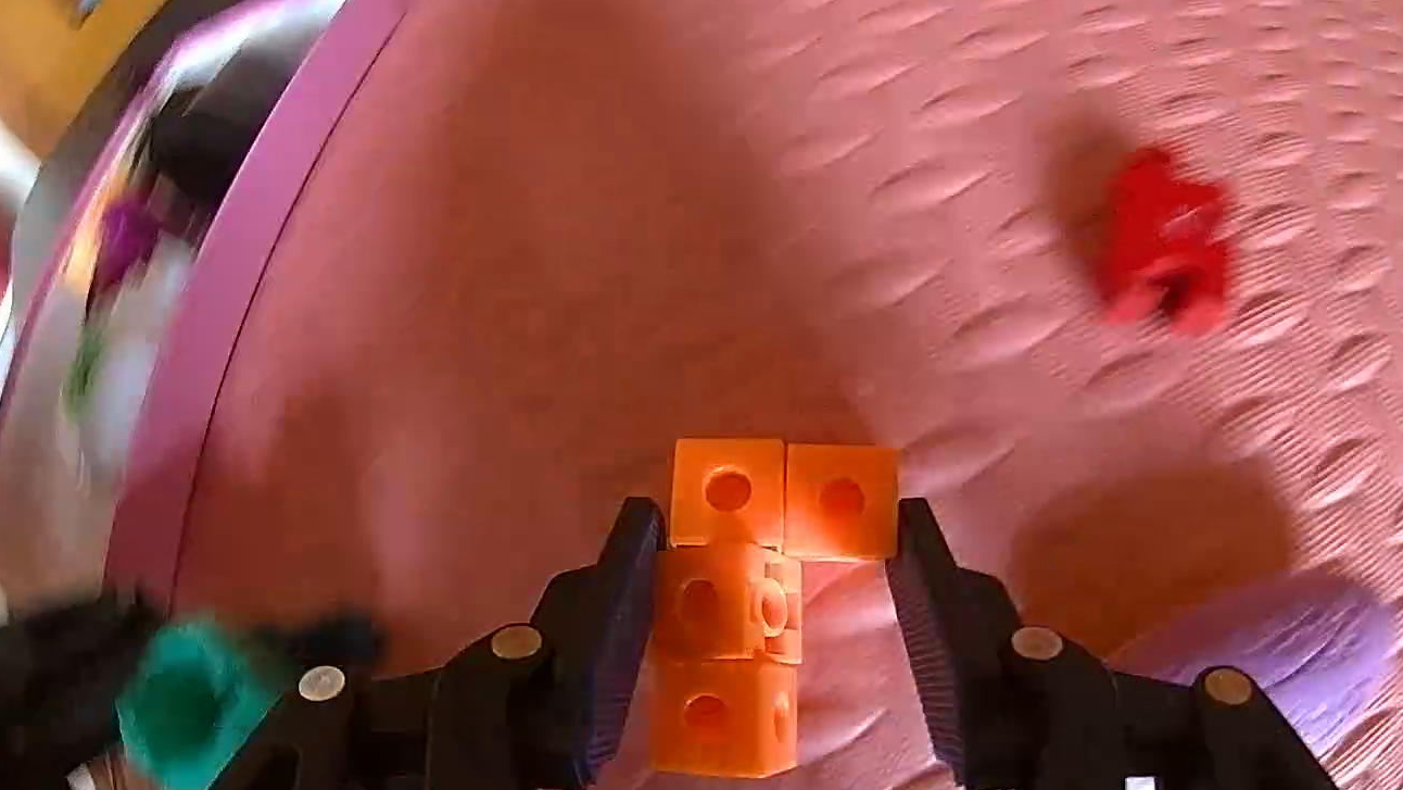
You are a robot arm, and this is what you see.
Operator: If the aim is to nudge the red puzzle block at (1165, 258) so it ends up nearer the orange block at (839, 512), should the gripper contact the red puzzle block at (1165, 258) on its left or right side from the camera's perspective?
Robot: right
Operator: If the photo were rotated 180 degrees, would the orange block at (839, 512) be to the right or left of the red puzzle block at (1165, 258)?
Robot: right
